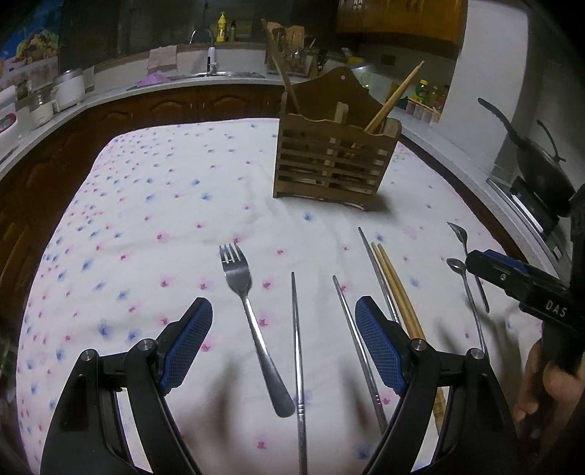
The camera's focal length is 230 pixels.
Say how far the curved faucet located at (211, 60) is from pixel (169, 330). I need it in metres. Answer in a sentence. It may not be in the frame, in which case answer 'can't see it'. The distance is about 1.650 m.
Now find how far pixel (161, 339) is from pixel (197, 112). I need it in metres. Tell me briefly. Somewhere around 1.261 m.
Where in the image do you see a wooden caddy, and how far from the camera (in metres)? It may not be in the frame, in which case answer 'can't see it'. (334, 157), 0.254 m
